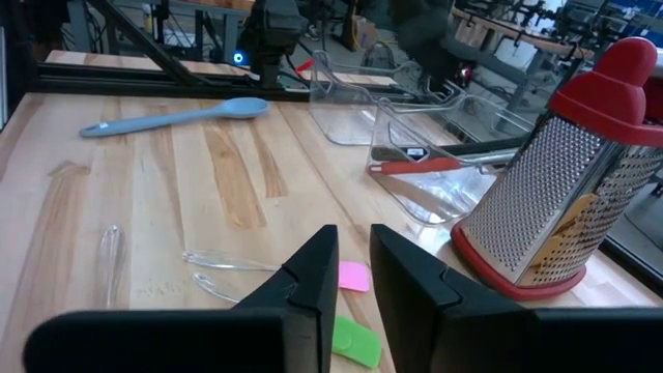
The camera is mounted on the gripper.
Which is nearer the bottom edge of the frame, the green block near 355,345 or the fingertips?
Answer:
the green block near 355,345
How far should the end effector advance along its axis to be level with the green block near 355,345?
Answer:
4.7 inches
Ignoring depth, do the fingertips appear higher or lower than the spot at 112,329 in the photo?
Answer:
higher
